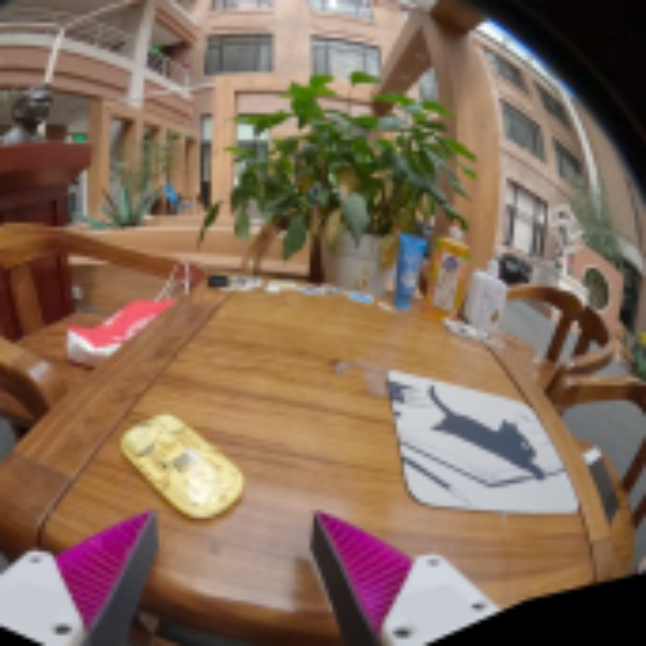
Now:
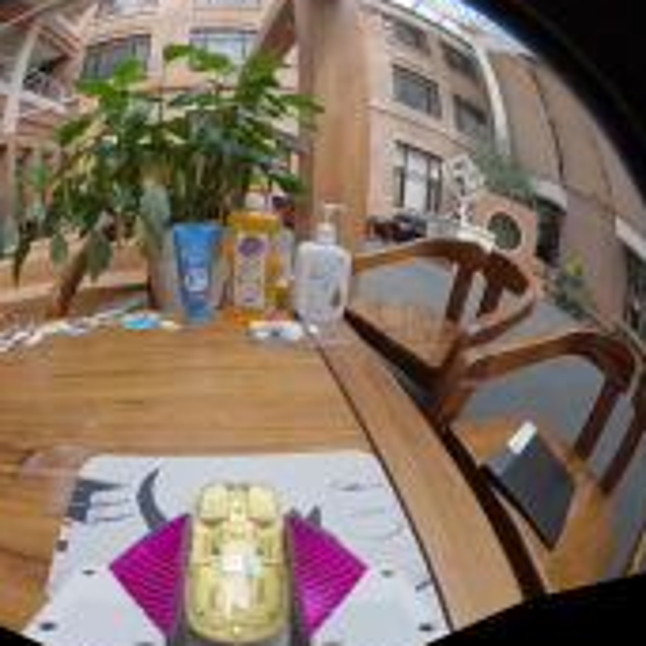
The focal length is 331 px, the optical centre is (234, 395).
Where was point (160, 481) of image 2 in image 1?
[438, 391]
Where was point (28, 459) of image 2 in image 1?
[336, 364]
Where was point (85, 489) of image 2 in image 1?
[395, 387]
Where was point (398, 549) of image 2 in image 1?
[550, 450]
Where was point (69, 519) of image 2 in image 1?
[395, 401]
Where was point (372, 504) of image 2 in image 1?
[535, 428]
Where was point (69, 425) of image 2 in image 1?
[356, 350]
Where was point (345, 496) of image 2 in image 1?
[524, 421]
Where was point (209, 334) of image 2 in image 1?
[418, 319]
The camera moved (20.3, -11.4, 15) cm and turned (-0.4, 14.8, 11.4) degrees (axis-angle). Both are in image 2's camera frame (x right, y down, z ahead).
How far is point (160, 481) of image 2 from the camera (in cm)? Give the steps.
In image 1: (438, 391)
Lens distortion: too large to triangulate
Depth by eye ~ 24.9 cm
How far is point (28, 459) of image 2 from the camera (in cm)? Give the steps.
In image 1: (336, 364)
Lens distortion: too large to triangulate
Depth by eye ~ 25.9 cm
